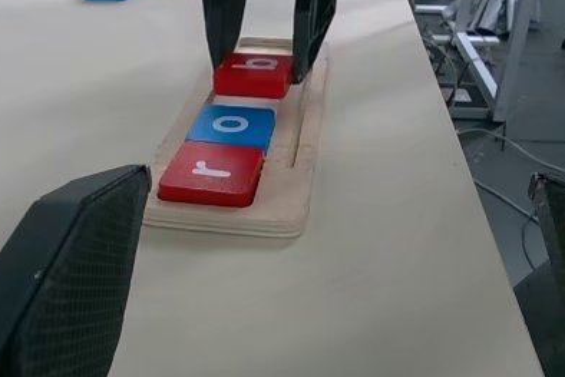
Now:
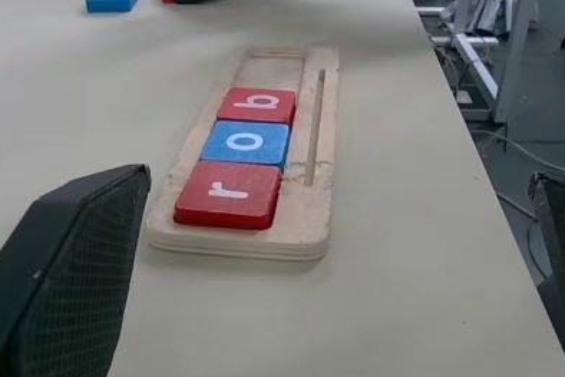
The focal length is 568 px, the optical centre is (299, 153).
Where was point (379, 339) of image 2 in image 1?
[350, 311]
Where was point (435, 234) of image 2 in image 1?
[411, 216]
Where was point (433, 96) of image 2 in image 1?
[420, 86]
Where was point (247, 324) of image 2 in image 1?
[224, 295]
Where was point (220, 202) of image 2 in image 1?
[203, 180]
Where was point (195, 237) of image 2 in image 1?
[177, 212]
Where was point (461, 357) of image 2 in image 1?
[428, 330]
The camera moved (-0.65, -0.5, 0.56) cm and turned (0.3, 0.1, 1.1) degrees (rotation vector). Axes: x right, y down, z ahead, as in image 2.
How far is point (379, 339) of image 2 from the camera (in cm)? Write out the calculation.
In image 1: (350, 311)
Lens distortion: small
Corrected for the turn = (350, 311) rotated by (-0.3, -0.1, -1.1) degrees = (352, 313)
Shift in x = 352 - 379 = -27 px
Pixels from centre = 352 - 299 = 53 px
Depth = (focal length · move right - pixels from centre · move ahead) / shift = (568 · (-0.65) - 53 · 0.56) / (-27) = (-369.2 - 29.68) / (-27) = -398.88 / (-27) = 14.8 cm
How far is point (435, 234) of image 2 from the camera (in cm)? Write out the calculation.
In image 1: (411, 216)
Lens distortion: small
Corrected for the turn = (411, 216) rotated by (-0.3, -0.1, -1.1) degrees = (411, 217)
Shift in x = 411 - 435 = -24 px
Pixels from centre = 411 - 299 = 112 px
Depth = (focal length · move right - pixels from centre · move ahead) / shift = (568 · (-0.65) - 112 · 0.56) / (-24) = (-369.2 - 62.72) / (-24) = -431.92 / (-24) = 18.0 cm
